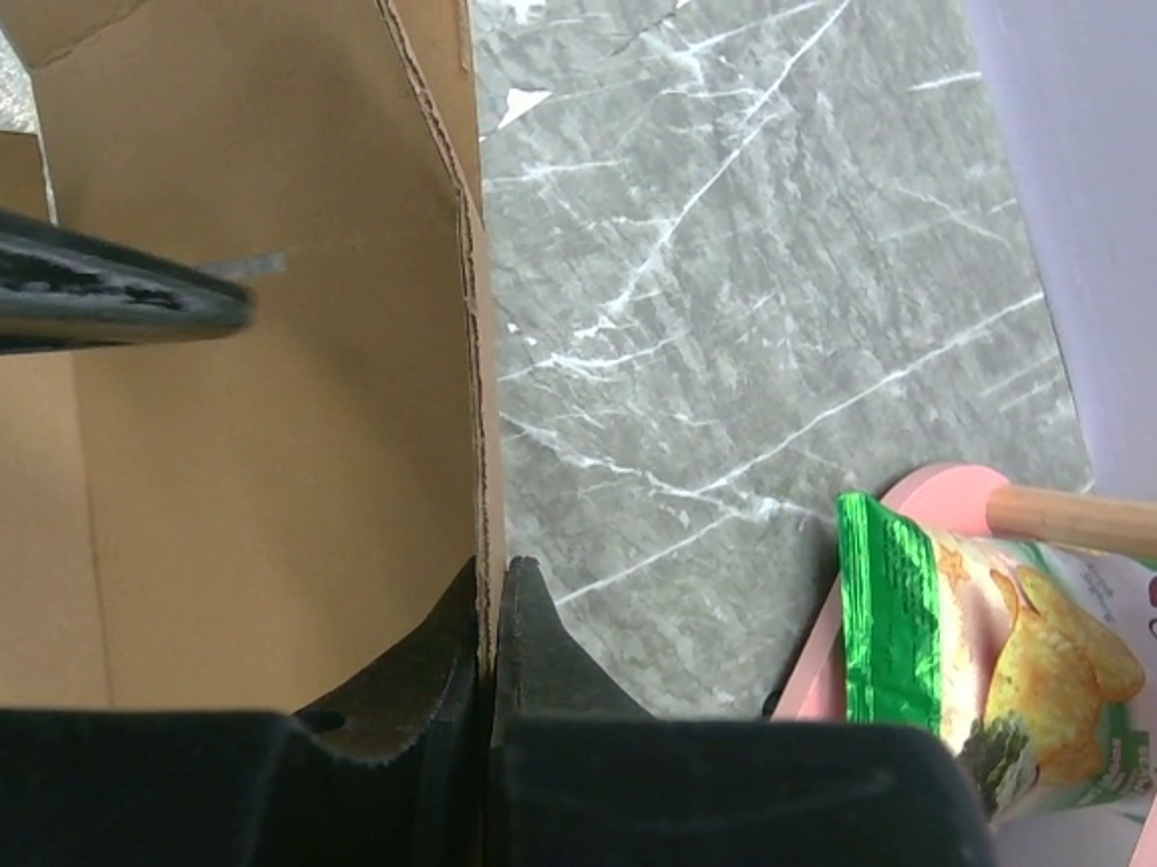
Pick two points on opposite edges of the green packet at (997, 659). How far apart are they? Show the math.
Physical span ≈ 13.7 cm
Opposite edges: (997, 540), (997, 819)
Span in pixels = 819 - 540 = 279 px
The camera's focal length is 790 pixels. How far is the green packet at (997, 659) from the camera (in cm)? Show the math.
Distance = focal length × physical span / span in pixels = 790 × 13.7 / 279 = 38.8 cm
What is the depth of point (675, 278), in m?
0.370
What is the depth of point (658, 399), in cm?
37.4
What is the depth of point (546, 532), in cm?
35.4
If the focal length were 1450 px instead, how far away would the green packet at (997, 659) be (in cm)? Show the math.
Distance = focal length × physical span / span in pixels = 1450 × 13.7 / 279 = 71.2 cm
